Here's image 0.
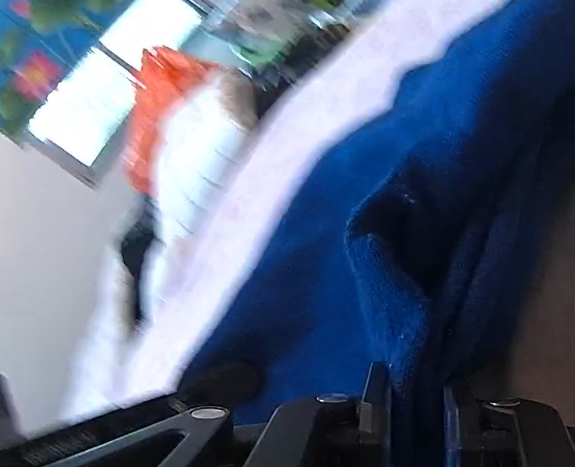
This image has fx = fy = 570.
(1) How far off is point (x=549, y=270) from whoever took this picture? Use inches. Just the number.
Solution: 7.0
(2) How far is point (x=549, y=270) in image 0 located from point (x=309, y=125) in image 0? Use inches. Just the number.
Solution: 21.9
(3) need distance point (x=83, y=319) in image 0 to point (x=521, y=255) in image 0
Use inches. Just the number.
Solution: 95.1
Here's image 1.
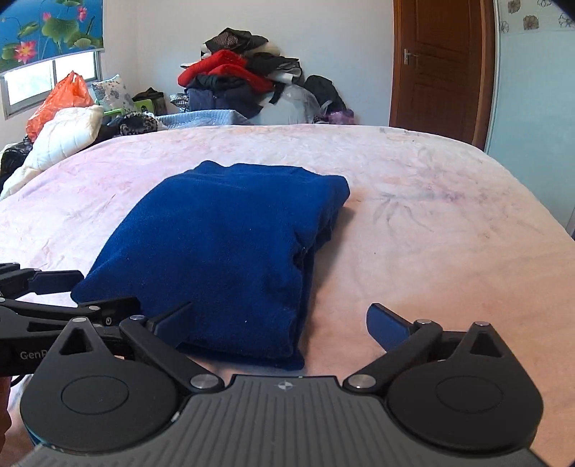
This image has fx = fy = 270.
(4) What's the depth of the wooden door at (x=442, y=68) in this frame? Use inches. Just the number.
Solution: 66.3
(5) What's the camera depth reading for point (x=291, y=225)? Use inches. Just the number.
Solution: 8.2
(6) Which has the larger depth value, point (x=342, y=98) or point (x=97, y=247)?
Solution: point (x=342, y=98)
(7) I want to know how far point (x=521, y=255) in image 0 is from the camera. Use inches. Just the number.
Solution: 7.1
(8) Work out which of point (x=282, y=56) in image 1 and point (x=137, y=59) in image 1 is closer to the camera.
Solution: point (x=282, y=56) in image 1
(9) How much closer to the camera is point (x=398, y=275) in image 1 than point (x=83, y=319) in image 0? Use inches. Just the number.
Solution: 84.4
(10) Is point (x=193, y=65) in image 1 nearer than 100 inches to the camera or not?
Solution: Yes
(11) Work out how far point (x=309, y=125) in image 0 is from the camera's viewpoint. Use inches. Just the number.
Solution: 28.0
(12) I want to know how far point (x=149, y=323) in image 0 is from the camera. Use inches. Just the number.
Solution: 39.7
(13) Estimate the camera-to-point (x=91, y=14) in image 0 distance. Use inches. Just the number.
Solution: 102.6
